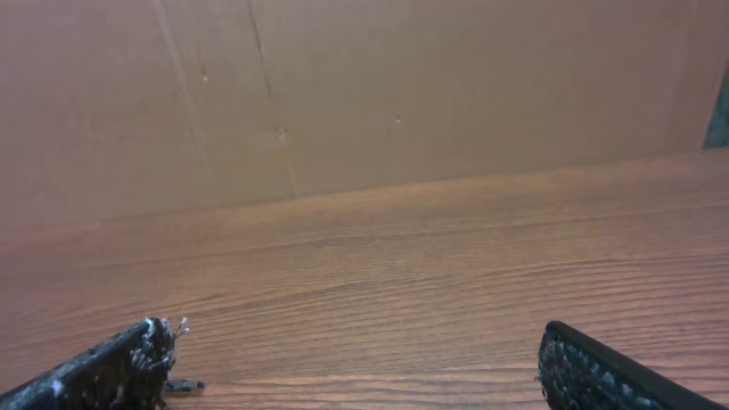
(1) Check whether the distance from the camera to the spot at pixel 212,287 is below 200 millimeters.
a) No
b) Yes
Solution: a) No
(2) Report the depth value at the spot at pixel 239,363.
a) 93 millimeters
b) 332 millimeters
c) 176 millimeters
Solution: b) 332 millimeters
(3) I'm wondering how far the spot at pixel 452,272 is from the spot at pixel 239,363.
a) 156 millimeters
b) 106 millimeters
c) 231 millimeters
Solution: c) 231 millimeters
(4) How far is the spot at pixel 452,272 from me, looking through this camera?
a) 734 millimeters
b) 219 millimeters
c) 1345 millimeters
d) 401 millimeters
Solution: d) 401 millimeters
(5) Estimate depth: the spot at pixel 484,144.
a) 2861 millimeters
b) 1005 millimeters
c) 596 millimeters
d) 1696 millimeters
Solution: c) 596 millimeters
(6) How far are the spot at pixel 361,115 and the spot at pixel 212,287 from each other?
a) 1172 millimeters
b) 334 millimeters
c) 626 millimeters
Solution: b) 334 millimeters
